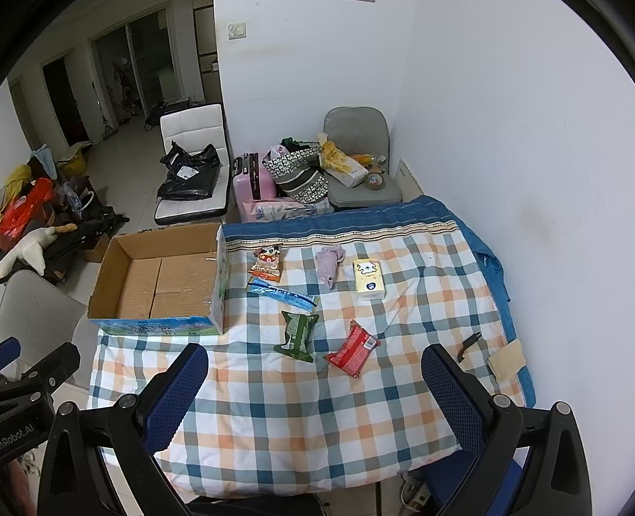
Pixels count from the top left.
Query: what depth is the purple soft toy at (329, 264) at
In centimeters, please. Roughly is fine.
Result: about 64 cm
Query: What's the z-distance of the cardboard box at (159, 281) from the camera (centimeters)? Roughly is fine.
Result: about 60 cm
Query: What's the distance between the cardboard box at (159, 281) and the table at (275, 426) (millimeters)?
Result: about 479 mm
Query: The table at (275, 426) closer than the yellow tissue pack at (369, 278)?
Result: yes
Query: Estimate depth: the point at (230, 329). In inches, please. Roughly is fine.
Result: about 21 in
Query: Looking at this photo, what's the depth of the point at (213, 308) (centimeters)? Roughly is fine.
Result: about 48 cm
